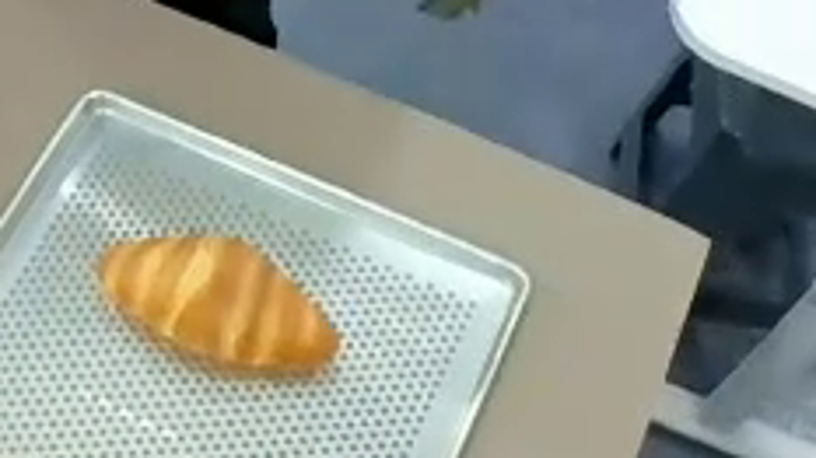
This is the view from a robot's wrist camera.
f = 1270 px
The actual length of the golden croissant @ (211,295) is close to 14.2 centimeters.
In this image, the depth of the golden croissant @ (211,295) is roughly 69.7 centimeters.
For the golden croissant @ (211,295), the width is 6.9 centimeters.
